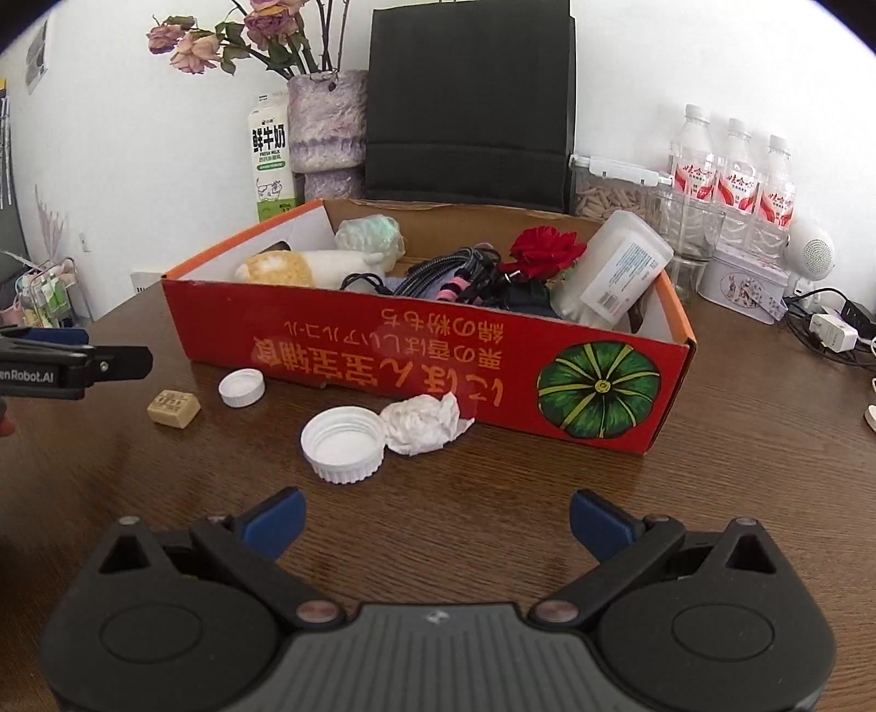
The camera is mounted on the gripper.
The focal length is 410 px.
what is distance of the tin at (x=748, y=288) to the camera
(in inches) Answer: 13.5 inches, roughly.
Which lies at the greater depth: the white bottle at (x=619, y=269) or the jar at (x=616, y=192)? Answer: The jar is more distant.
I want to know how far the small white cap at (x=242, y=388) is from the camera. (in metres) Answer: 0.232 metres or so.
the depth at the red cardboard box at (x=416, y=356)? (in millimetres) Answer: Looks like 203 millimetres.
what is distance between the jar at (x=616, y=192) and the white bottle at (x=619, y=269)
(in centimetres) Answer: Roughly 22.9 centimetres.
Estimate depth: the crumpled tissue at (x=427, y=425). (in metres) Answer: It's roughly 0.197 metres from the lens.
